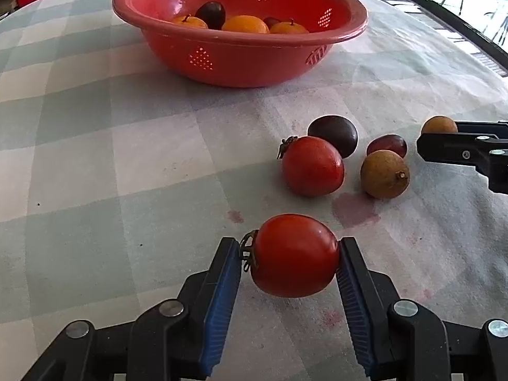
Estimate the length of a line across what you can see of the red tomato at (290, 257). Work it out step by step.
Physical size ≈ 3.1 cm
Opposite edges: (287, 213), (293, 298)
Size in the image = √((293 − 287)² + (298 − 213)²) = 85 px
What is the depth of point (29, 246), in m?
0.116
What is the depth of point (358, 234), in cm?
15.9
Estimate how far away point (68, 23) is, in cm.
26.3
